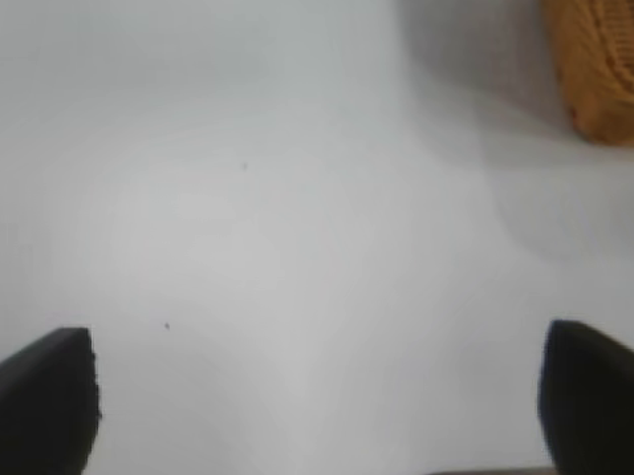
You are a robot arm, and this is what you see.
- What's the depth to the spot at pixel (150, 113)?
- 0.383 m
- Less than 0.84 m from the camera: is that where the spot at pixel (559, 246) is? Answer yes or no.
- yes
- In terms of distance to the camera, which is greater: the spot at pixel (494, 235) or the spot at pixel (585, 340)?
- the spot at pixel (494, 235)
